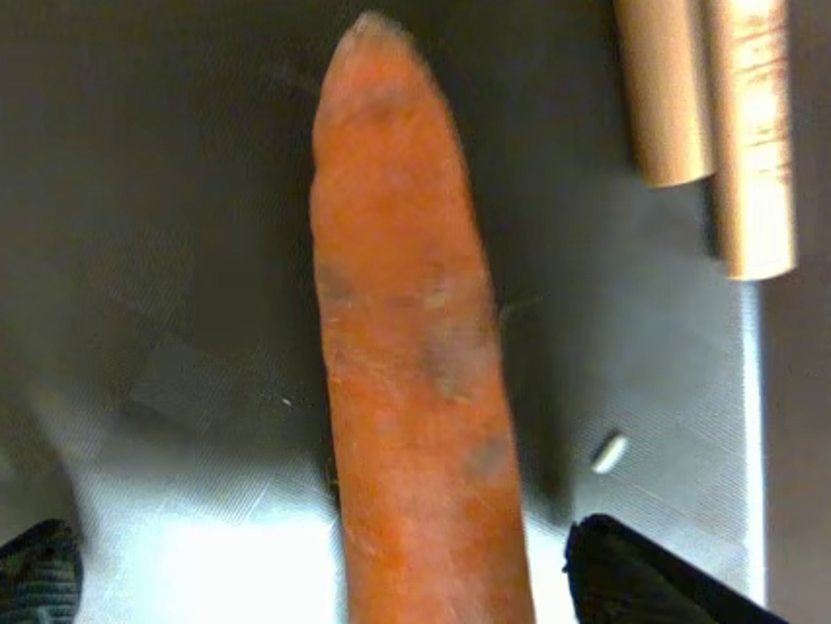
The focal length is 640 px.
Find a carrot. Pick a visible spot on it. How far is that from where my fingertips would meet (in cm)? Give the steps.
Where the fingertips would meet: pixel (317, 550), depth ≈ 9.5 cm
Carrot: pixel (439, 589), depth ≈ 8.1 cm
Ahead = object depth − fingertip depth = 8.1 − 9.5 = -1.4 cm
Right of the fingertips ≈ 1.6 cm
Down from the fingertips ≈ 0.0 cm
Total distance = √(ahead² + right² + down²) = √((-1.4)² + 1.6² + 0.0²) = 2.1 cm
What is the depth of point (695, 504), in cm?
10.2
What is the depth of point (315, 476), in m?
0.10
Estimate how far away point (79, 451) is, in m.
0.09
